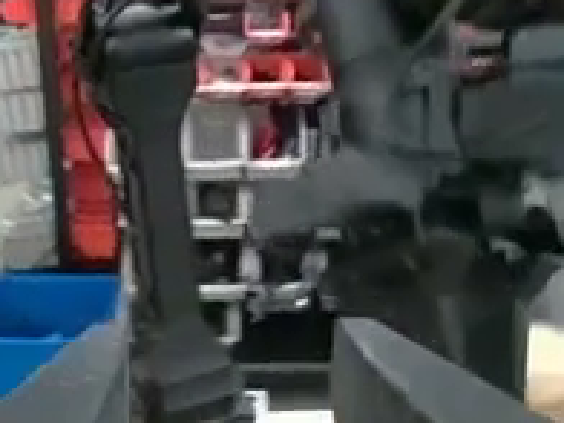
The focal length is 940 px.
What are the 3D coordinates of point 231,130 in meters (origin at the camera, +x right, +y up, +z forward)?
(-0.147, 0.221, 2.541)

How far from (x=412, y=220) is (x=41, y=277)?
7.993 feet

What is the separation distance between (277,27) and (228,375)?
1866 mm

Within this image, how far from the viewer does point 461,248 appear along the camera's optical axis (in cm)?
38.4

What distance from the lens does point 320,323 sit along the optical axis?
2475 mm

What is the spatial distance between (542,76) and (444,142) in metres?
0.044

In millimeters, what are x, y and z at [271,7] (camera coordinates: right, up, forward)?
(-36, 535, 2439)

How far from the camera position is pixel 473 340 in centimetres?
39.8

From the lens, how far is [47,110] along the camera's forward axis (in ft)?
9.090

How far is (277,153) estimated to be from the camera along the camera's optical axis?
99.14 inches

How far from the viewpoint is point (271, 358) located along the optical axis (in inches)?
95.06

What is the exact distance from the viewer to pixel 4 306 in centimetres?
267.0

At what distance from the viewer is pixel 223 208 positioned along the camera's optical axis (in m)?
2.447

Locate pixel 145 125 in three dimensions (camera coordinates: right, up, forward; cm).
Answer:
(-9.8, 6.1, 64.3)

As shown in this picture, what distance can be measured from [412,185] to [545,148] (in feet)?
0.175

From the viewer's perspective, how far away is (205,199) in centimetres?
243.9
